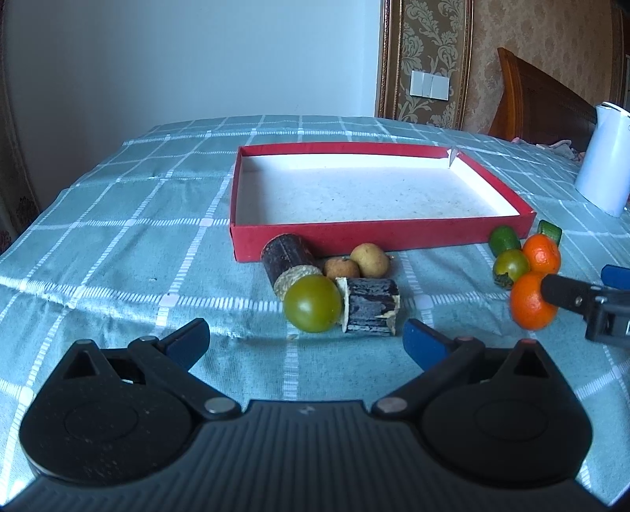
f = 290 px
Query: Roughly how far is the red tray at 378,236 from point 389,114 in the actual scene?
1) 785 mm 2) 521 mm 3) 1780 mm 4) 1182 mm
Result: 1)
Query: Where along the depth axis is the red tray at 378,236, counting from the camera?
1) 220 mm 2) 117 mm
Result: 1)
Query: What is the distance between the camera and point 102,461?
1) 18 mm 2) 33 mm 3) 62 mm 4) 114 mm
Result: 2)
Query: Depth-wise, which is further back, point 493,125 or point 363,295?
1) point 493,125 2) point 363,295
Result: 1)
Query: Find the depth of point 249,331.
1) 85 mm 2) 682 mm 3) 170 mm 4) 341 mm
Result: 3)
